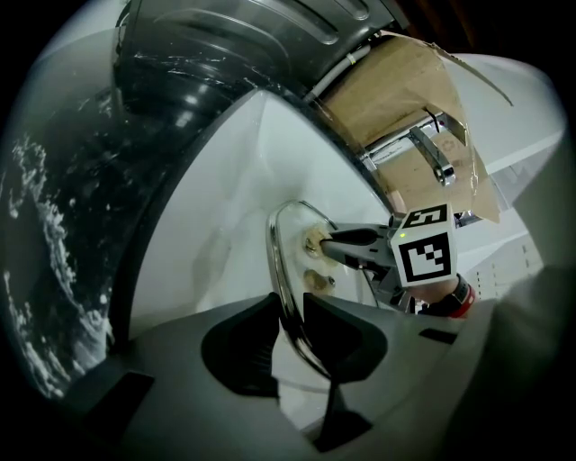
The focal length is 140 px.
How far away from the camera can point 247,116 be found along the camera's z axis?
110mm

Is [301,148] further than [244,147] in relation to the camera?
Yes

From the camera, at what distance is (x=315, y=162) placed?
20.8 centimetres

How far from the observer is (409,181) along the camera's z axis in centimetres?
30.0

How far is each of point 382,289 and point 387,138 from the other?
0.870 ft

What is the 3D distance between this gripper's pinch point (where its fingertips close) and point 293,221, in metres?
0.175

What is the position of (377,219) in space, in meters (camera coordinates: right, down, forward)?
(0.234, -0.024, 0.318)

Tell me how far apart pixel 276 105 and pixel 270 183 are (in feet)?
0.394

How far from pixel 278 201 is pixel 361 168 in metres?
0.153

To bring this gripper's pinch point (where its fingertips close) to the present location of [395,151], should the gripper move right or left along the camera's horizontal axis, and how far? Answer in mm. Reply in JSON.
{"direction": "right", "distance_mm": 196}

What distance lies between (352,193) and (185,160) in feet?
0.913

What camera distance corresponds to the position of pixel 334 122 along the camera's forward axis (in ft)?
0.573

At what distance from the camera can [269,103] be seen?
0.441 ft

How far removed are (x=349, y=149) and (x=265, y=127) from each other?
125 millimetres

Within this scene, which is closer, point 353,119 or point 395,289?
point 395,289

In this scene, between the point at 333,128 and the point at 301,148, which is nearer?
the point at 333,128

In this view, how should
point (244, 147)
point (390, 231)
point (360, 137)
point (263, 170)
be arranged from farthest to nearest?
point (360, 137) > point (263, 170) > point (390, 231) > point (244, 147)

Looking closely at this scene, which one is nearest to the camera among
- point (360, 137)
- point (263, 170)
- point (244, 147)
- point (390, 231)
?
point (244, 147)

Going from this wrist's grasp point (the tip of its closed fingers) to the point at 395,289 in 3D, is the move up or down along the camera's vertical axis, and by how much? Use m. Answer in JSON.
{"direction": "down", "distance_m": 0.024}

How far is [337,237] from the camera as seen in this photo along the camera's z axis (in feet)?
0.786

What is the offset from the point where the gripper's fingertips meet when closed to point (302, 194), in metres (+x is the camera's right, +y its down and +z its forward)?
(0.021, -0.121, 0.156)

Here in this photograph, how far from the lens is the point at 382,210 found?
0.289m

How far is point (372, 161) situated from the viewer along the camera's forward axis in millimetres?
226

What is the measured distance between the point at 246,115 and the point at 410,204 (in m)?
0.542

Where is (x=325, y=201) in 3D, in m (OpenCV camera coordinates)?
(0.079, -0.058, 0.280)

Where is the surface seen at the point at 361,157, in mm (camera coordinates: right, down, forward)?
(136, -133, 218)

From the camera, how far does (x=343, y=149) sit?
0.175 meters
